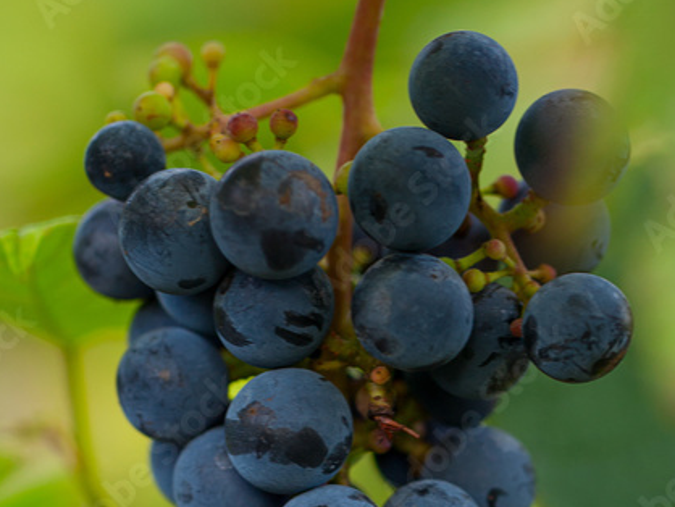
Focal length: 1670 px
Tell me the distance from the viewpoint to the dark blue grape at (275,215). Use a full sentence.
The camera is separated from the dark blue grape at (275,215) by 0.195 m.

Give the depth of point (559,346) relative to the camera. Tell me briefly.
The camera sees point (559,346) at a depth of 0.202 m.

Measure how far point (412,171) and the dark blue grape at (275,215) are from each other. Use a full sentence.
In the real scene, point (412,171) and the dark blue grape at (275,215) are separated by 0.018 m, point to point.

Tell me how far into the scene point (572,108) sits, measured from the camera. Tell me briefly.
Point (572,108) appears at a camera distance of 0.201 m.

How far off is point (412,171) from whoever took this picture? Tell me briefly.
Measured from the camera, point (412,171) is 0.198 m away.

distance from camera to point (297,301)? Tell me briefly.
The z-distance from the camera to point (297,301) is 0.206 m.

